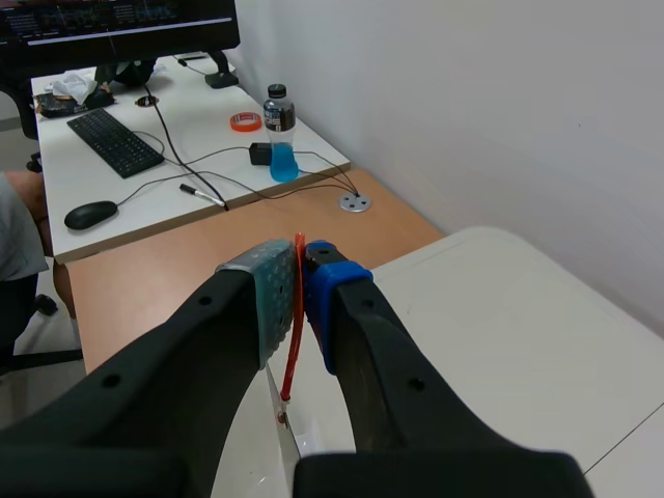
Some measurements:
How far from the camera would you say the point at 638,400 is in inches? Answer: 14 inches
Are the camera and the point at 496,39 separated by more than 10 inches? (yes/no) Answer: yes
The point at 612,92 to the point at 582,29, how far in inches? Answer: 3 inches
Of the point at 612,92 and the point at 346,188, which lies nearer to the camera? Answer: the point at 612,92
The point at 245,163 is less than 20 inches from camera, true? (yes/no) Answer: no
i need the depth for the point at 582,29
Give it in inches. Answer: 19 inches
